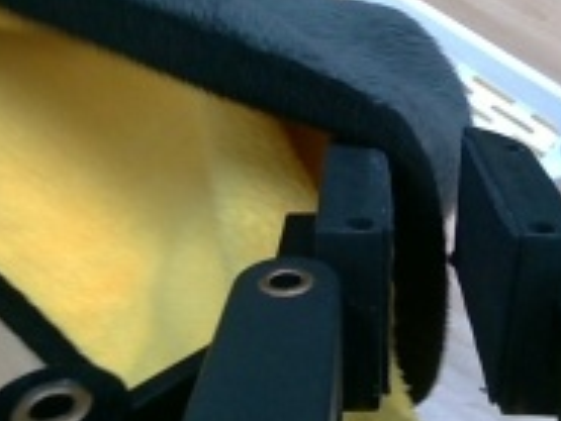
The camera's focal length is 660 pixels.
Prompt: Determine whether point (395,131) is positioned at a distance of less than 180 mm from the camera. Answer yes or no.
Response: yes

Prompt: Ranking point (238,289) and point (468,222) by distance from the camera, which comes out farther?
Response: point (468,222)

Prompt: Where along the depth axis is point (365,261), counting from the camera in millimeters? Roughly is fine.
Response: 76 mm

Prompt: Tell me how far into the scene point (71,183) sits, measured from the camera. Give it in millimeters. Roughly is fine.
Response: 244 mm

Prompt: whats closer to the camera point (332,334) or point (474,361)
Response: point (332,334)

